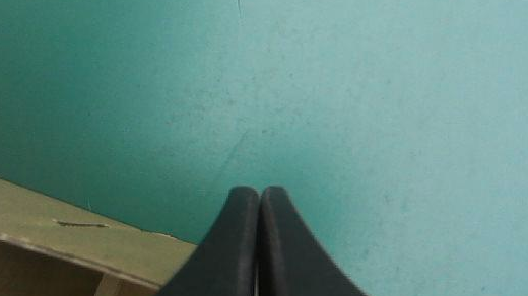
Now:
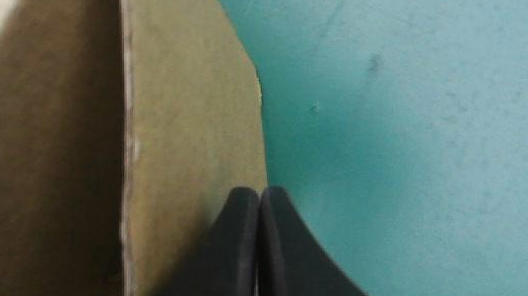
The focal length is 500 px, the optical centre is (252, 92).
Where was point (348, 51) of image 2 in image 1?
hidden
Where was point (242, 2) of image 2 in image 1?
[127, 182]
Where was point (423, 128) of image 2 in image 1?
hidden
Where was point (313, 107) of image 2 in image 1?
hidden
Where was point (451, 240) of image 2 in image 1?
out of view
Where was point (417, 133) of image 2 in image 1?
hidden
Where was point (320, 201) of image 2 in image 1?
out of view
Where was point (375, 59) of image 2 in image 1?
hidden
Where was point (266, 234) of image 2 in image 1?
on the gripper
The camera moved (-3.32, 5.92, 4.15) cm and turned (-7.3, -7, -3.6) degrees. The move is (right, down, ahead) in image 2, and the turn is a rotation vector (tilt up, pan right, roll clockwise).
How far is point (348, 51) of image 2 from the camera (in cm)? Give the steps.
Same point in image 1: hidden, so can't triangulate
Depth ≈ 25.8 cm
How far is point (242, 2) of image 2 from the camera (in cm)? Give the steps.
Same point in image 1: (127, 182)
Lens distortion: small
With the camera's turn undone = (127, 182) rotated by (7.3, 7, 3.6) degrees = (188, 110)
Disparity in y = 110 − 2 = 108 px
Pixels from centre = 110 − 92 = 18 px
Depth = (focal length × move down − pixels from centre × move ahead) / disparity = (500 × 5.92 − 18 × 4.15) / 108 = (2960 − 74.7) / 108 = 2885.3 / 108 = 26.7 cm
